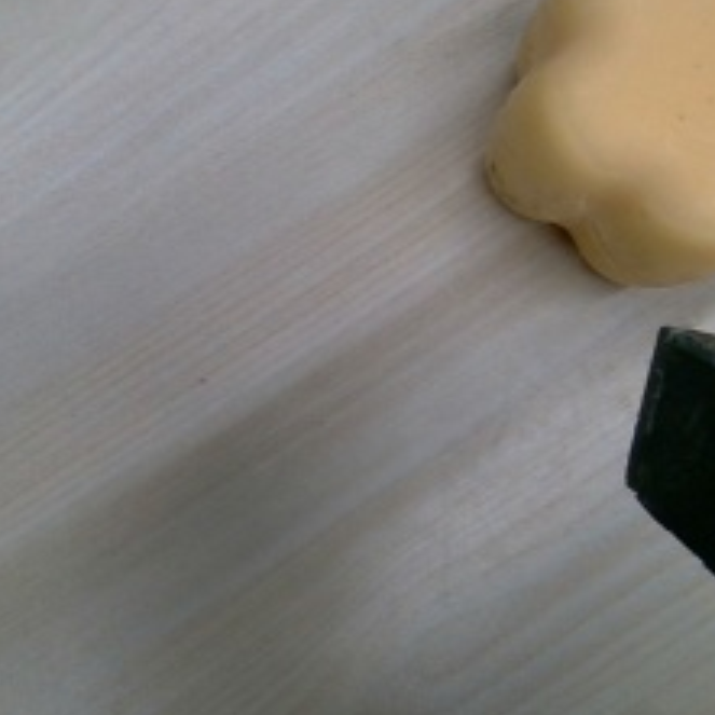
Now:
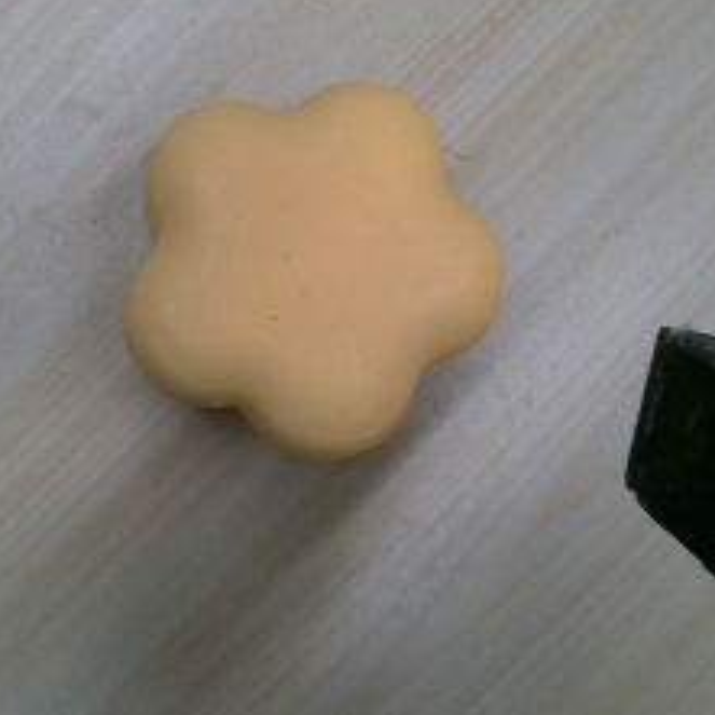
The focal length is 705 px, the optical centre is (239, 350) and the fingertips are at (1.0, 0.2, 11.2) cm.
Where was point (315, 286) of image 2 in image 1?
out of view
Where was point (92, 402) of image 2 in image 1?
[421, 213]
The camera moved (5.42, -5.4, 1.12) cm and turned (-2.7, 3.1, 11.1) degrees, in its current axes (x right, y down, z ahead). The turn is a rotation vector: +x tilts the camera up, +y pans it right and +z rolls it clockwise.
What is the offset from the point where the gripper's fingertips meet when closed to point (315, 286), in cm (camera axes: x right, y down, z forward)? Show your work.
In image 1: out of view, so can't triangulate
Depth ≈ 11.1 cm
Right of the camera = (x - centre x) · depth / focal length = (315 - 239) · 11.1 / 705 = 1.2 cm
Down from the camera = (y - centre y) · depth / focal length = (286 - 350) · 11.1 / 705 = -1.0 cm
Offset = (right, down, depth) - fingertips = (1.2, -1.0, 11.1) - (1.0, 0.2, 11.2) = (0.2, -1.2, -0.1) cm
Between the fingers? maybe
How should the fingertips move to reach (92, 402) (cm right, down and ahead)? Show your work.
In image 1: (421, 213)
Lens distortion: small
Without the rotation = (421, 213) rotated by (2.7, -3.1, -11.1) degrees = (350, 151)
Shift in x = 350 - 92 = 258 px
Pixels from centre = 350 - 239 = 111 px
Depth = (focal length · move right - pixels from centre · move ahead) / shift = (705 · 5.42 - 111 · 1.12) / 258 = (3821.1 - 124.32) / 258 = 3696.78 / 258 = 14.3 cm
Right of the camera = (x - centre x) · depth / focal length = (92 - 239) · 14.3 / 705 = -3.0 cm
Down from the camera = (y - centre y) · depth / focal length = (402 - 350) · 14.3 / 705 = 1.1 cm
Offset = (right, down, depth) - fingertips = (-3.0, 1.1, 14.3) - (1.0, 0.2, 11.2) = (-4.0, 0.9, 3.1) cm
Between the fingers? no
